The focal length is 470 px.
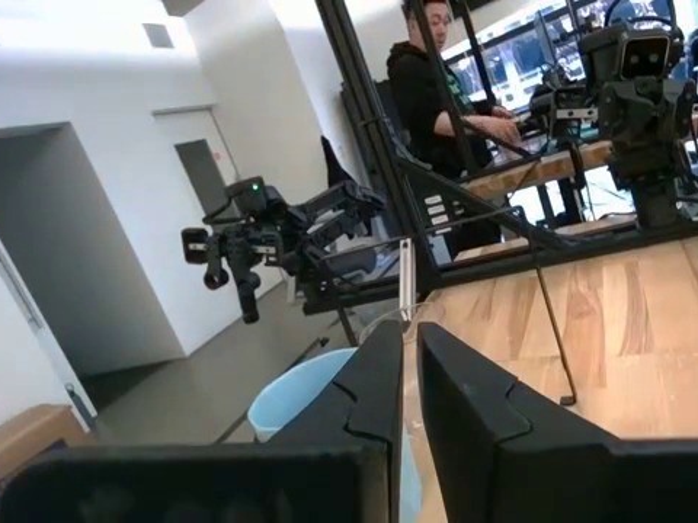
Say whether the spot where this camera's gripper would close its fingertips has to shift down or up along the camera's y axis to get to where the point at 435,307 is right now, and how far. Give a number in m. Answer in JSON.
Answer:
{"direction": "down", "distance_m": 0.054}

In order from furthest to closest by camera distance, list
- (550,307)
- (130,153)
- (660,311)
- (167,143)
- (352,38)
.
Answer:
1. (167,143)
2. (130,153)
3. (352,38)
4. (550,307)
5. (660,311)

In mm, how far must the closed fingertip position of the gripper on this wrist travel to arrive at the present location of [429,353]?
16

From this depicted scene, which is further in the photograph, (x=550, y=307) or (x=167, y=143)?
(x=167, y=143)

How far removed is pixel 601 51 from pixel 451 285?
411 mm

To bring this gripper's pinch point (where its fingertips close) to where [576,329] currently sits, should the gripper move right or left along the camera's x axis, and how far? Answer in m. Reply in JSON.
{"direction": "right", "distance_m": 0.239}

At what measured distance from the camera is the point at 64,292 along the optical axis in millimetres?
3911

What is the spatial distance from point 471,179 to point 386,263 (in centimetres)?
108.4

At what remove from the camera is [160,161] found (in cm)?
406.7

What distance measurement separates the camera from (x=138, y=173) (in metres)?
3.87

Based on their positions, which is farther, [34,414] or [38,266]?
[38,266]

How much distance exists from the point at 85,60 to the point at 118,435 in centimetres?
277.2

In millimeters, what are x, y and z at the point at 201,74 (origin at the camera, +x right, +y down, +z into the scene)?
(-1425, -1817, 4673)

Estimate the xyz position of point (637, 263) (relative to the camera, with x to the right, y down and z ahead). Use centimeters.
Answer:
(38.4, 0.3, 60.7)

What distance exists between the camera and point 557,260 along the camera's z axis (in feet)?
2.34

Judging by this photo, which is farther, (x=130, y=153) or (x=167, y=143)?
(x=167, y=143)

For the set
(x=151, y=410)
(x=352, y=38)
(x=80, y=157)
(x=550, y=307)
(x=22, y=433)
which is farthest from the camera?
(x=80, y=157)

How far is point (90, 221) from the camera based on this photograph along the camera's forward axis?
12.040 feet

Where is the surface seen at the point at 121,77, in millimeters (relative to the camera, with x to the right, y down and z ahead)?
(-1843, -1497, 3935)

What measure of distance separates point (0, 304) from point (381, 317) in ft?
9.50

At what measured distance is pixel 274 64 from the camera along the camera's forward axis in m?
4.41

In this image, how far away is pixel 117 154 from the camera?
12.309 feet

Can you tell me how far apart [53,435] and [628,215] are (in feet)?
9.25

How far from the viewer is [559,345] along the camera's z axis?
0.48 meters

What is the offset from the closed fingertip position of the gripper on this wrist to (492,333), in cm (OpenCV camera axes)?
(16.3, 7.2, 47.6)

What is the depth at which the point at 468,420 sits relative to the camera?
73mm
